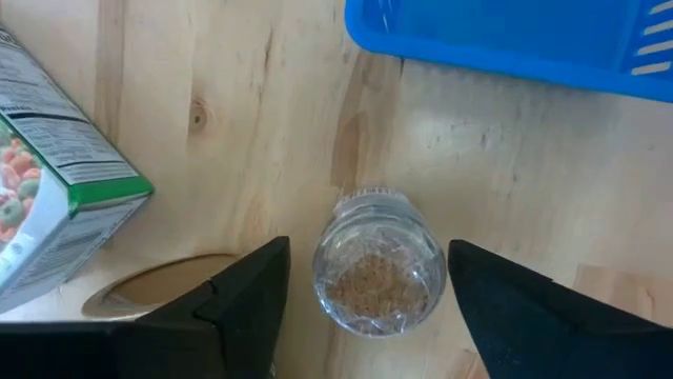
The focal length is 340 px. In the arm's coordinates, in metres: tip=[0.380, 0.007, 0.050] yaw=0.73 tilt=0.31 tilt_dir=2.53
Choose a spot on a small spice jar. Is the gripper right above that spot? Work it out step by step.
Small spice jar: pixel (379, 264)
Where the gripper would land: (371, 252)
Gap right in the picture ≈ 0.001 m
Gap up in the picture ≈ 0.001 m
Picture right, in the arm's axes = (cos(yaw), sin(yaw)) = (cos(0.73), sin(0.73)) = (0.745, 0.667)
Picture up, in the arm's axes = (-sin(yaw), cos(yaw)) = (-0.667, 0.745)
Move = gap right * picture right + gap up * picture up = 0.001 * (0.745, 0.667) + 0.001 * (-0.667, 0.745) = (0.000, 0.001) m
New position = tip + move = (0.380, 0.007) + (0.000, 0.001) = (0.380, 0.008) m
Length of the move = sqrt(0.000^2 + 0.001^2) = 0.001 m
Lined up (within 0.02 m)? 0.001 < 0.02, so yes
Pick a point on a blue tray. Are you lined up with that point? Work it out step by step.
Blue tray: pixel (515, 43)
Where the gripper would land: (371, 252)
Gap right in the picture ≈ 0.056 m
Gap up in the picture ≈ 0.076 m
Picture right, in the arm's axes = (cos(yaw), sin(yaw)) = (cos(0.73), sin(0.73)) = (0.745, 0.667)
Picture up, in the arm's axes = (-sin(yaw), cos(yaw)) = (-0.667, 0.745)
Move = gap right * picture right + gap up * picture up = 0.056 * (0.745, 0.667) + 0.076 * (-0.667, 0.745) = (-0.009, 0.094) m
New position = tip + move = (0.380, 0.007) + (-0.009, 0.094) = (0.371, 0.101) m
Length of the move = sqrt((-0.009)^2 + 0.094^2) = 0.094 m
Lined up (within 0.02 m)? 0.094 >= 0.02, so no
